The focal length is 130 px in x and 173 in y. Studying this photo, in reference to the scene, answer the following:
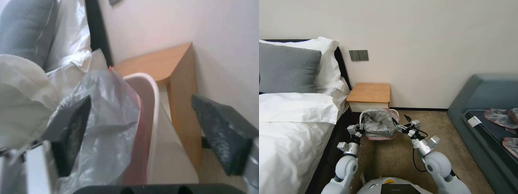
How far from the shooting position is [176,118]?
0.376 meters

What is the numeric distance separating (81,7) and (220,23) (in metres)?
0.656

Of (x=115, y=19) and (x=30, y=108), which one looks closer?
(x=30, y=108)

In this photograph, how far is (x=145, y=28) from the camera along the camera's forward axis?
668 millimetres

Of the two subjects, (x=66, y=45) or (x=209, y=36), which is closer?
(x=209, y=36)

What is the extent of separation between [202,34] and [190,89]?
189 mm

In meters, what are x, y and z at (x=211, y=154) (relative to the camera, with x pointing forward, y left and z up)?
(0.668, -0.423, -0.224)

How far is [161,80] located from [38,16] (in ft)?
1.976

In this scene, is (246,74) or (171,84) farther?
(246,74)

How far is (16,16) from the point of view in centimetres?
57.3

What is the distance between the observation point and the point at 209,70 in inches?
22.71

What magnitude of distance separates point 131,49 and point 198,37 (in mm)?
346

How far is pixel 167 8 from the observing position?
23.03 inches

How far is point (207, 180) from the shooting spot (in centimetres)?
58.2

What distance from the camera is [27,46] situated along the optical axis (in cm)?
55.9

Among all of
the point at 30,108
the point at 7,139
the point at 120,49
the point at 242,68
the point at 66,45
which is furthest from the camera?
the point at 120,49

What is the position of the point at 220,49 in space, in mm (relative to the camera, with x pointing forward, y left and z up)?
(532, -372, 146)

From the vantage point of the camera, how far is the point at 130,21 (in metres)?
0.697

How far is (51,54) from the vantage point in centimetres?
68.7

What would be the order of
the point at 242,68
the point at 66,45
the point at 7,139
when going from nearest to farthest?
the point at 7,139
the point at 242,68
the point at 66,45

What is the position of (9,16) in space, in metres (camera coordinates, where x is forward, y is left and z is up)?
(0.571, 0.530, 0.266)

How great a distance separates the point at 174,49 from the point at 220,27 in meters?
0.180
